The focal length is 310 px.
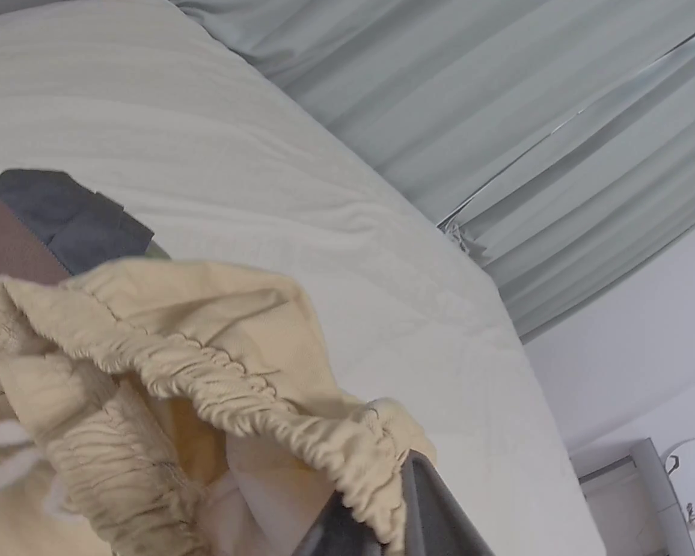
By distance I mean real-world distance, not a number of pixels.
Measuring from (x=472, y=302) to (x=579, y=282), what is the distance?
1.175 metres

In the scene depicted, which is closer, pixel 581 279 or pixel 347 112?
pixel 347 112

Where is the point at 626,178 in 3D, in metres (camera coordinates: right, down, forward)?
(1.392, -0.526, 1.167)

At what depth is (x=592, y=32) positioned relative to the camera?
737 mm

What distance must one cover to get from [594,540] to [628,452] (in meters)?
1.602

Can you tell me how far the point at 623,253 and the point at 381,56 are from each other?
5.950 feet

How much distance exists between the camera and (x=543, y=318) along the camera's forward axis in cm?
188.5

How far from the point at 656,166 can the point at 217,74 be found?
1937 mm

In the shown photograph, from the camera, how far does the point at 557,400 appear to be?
1.792 meters

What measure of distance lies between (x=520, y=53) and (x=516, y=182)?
0.546 metres

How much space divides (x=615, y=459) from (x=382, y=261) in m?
2.554

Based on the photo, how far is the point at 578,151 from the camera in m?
1.081

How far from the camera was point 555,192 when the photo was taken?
121.4 centimetres

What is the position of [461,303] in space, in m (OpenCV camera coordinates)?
(0.361, 0.079, 0.947)

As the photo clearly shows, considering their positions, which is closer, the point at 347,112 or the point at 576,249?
the point at 347,112

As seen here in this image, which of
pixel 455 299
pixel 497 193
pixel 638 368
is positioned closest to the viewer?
pixel 455 299

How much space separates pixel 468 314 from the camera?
0.936 m

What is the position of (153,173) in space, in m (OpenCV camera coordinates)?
(-0.243, -0.130, 0.350)

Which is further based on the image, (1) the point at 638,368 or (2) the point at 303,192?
(1) the point at 638,368

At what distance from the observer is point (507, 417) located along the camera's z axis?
0.690 meters

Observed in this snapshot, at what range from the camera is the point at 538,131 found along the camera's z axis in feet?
3.425

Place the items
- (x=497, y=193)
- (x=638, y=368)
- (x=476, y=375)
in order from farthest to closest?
(x=638, y=368)
(x=497, y=193)
(x=476, y=375)

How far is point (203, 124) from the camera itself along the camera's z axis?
19.32 inches
